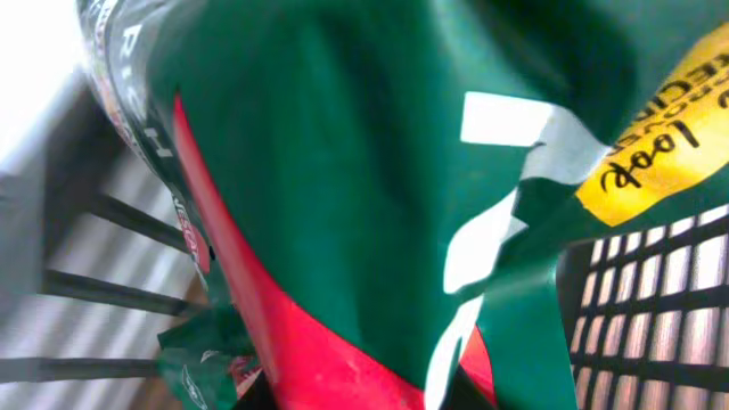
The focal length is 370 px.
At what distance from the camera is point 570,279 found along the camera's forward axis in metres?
0.300

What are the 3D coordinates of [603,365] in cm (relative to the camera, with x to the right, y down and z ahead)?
(14.8, 9.9, 22.8)

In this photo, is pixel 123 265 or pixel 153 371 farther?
pixel 153 371

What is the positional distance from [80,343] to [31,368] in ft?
0.062

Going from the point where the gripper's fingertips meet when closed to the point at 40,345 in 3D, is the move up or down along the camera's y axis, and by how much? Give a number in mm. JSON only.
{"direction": "down", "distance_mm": 27}

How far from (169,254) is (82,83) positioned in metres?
0.096

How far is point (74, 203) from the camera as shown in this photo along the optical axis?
15.4 cm

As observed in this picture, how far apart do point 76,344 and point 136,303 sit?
0.100 feet

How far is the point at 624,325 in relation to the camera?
0.225m

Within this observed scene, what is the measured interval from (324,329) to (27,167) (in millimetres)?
154

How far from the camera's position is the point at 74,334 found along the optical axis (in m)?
0.171

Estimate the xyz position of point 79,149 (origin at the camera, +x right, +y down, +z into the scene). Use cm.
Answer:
(-11.8, -2.3, 15.1)

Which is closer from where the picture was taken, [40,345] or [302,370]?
[302,370]

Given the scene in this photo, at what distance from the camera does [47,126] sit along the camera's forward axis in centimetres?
14.6

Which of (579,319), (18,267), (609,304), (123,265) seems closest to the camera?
(18,267)

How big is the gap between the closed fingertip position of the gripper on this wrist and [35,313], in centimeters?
14.9

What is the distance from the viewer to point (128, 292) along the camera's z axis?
7.49 inches

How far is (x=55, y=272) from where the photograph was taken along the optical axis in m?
0.155

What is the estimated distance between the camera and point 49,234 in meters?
0.148

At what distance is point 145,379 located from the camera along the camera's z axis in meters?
0.215

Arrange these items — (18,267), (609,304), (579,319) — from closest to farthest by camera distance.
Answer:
(18,267), (609,304), (579,319)

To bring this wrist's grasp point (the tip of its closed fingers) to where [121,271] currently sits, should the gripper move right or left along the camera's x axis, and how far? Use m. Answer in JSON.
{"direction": "left", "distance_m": 0.121}

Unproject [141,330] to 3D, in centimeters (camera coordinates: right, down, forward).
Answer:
(-12.5, 7.0, 20.5)

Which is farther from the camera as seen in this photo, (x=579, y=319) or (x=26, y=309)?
(x=579, y=319)

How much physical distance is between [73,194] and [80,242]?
0.88 inches

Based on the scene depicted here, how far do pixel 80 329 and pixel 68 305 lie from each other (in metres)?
0.016

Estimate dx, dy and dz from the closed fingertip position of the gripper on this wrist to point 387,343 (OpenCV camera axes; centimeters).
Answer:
(0.4, -1.3, -4.0)
